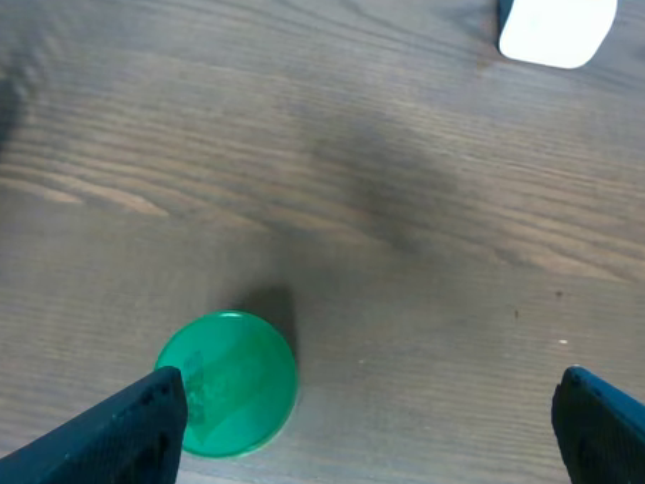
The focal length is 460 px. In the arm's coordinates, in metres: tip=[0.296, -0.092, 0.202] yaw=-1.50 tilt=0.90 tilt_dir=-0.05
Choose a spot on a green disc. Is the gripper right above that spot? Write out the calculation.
Green disc: pixel (228, 350)
Where the gripper would land: (313, 426)
Gap right in the image: about -0.044 m
Gap up in the image: about 0.029 m
Image right, in the arm's axes = (cos(yaw), sin(yaw)) = (cos(-1.50), sin(-1.50)) = (0.071, -0.997)
Image up, in the arm's axes = (-sin(yaw), cos(yaw)) = (0.997, 0.071)
Move = gap right * image right + gap up * image up = -0.044 * (0.071, -0.997) + 0.029 * (0.997, 0.071) = (0.026, 0.046) m
Target = tip + move = (0.296, -0.092) + (0.026, 0.046) = (0.322, -0.046) m
Length of the move = sqrt(0.026^2 + 0.046^2) = 0.053 m
Lined up (within 0.02 m)? 0.053 >= 0.02, so no
